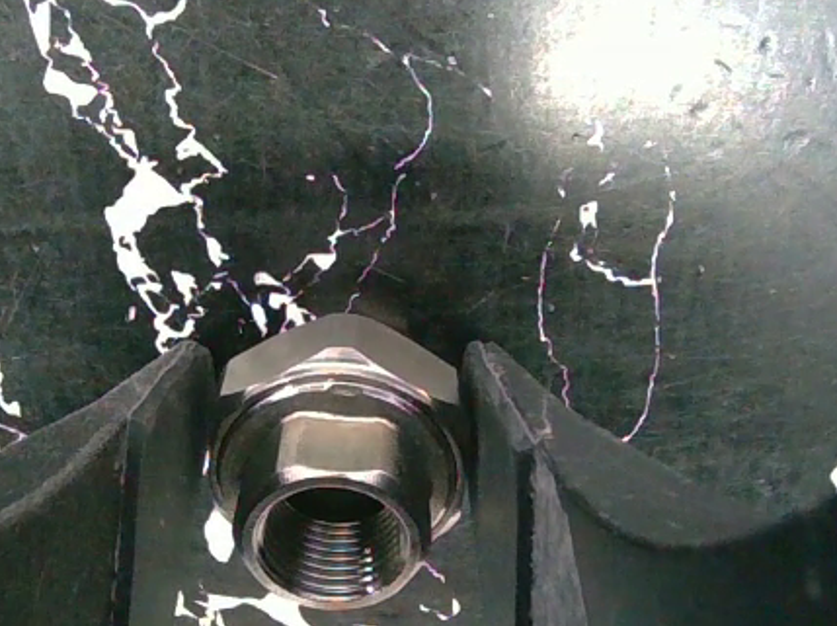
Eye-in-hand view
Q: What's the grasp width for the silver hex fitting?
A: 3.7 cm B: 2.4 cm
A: A
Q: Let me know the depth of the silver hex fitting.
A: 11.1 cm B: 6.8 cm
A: A
